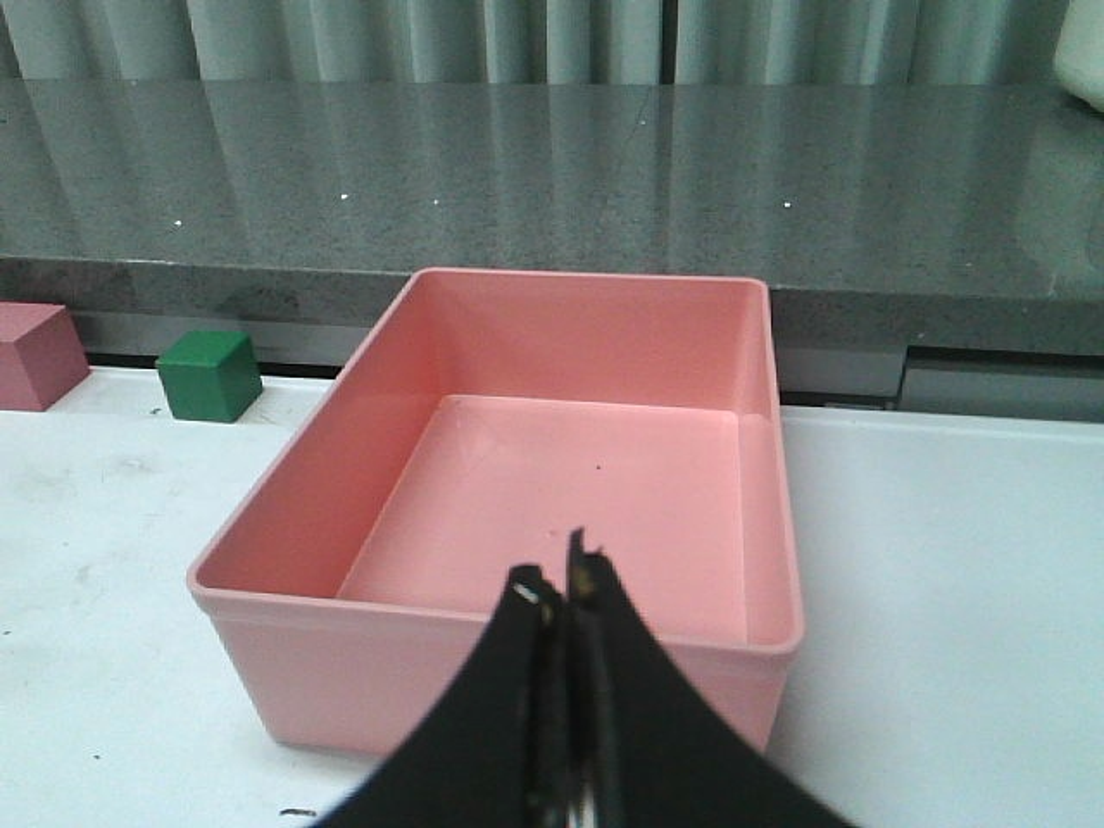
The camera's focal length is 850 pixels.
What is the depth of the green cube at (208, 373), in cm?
62.8
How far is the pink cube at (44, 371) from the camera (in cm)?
64.8
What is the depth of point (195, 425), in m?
0.621
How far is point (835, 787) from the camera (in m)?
0.364
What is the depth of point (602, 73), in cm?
116.5
